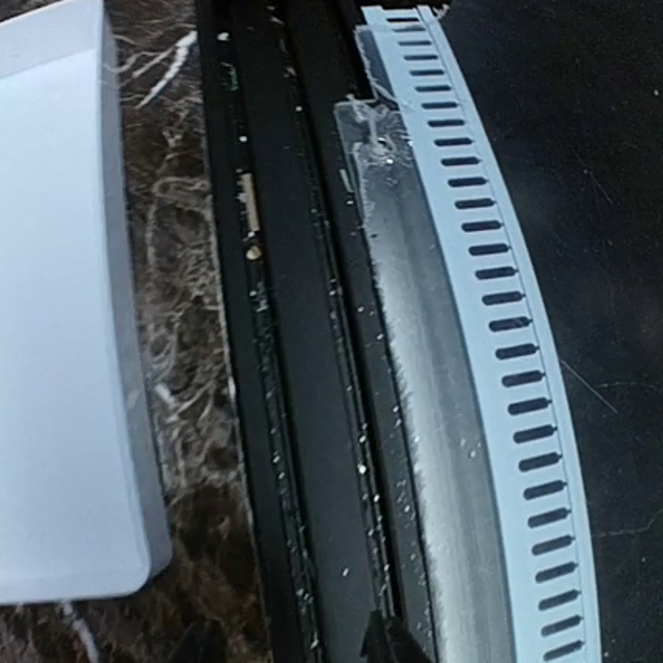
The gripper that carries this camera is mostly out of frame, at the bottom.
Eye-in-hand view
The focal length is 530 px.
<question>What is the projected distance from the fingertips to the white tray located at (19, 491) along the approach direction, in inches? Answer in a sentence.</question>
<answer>In the gripper's forward direction, the gap from the tips to the white tray located at (19, 491) measures 3.5 inches.</answer>
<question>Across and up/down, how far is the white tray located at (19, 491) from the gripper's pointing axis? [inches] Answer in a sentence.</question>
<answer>To center the white tray located at (19, 491) on the tool axis, the gripper moves 4.2 inches left and 1.4 inches down.</answer>
